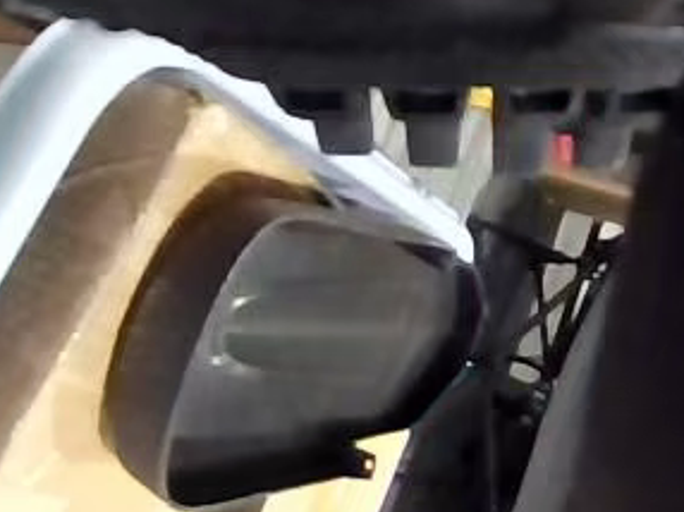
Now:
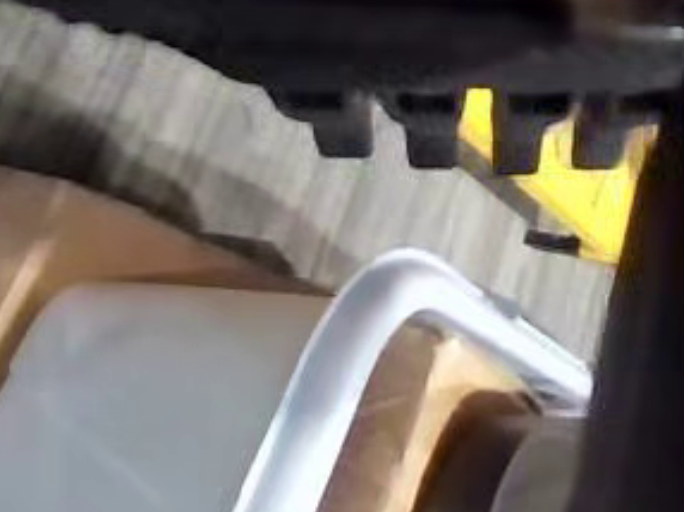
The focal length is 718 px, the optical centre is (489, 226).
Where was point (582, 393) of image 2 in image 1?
[386, 198]
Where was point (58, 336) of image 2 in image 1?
out of view
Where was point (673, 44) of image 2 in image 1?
on the gripper
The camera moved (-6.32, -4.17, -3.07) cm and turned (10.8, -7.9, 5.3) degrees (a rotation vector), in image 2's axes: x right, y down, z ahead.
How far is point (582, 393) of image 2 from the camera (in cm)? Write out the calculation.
In image 1: (386, 198)
Lens distortion: small
With the camera's turn undone = (386, 198) rotated by (-10.8, 7.9, -5.3) degrees = (489, 339)
Disparity in x = 489 - 582 = -93 px
Pixels from centre = 489 - 489 = 0 px
Depth = (focal length · move right - pixels from centre · move ahead) / disparity = (718 · (-6.32) - 0 · (-3.07)) / (-93) = (-4537.76 - 0) / (-93) = -4537.76 / (-93) = 48.8 cm
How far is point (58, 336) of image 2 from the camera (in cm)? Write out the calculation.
In image 1: out of view, so can't triangulate
Depth ≈ 49.7 cm
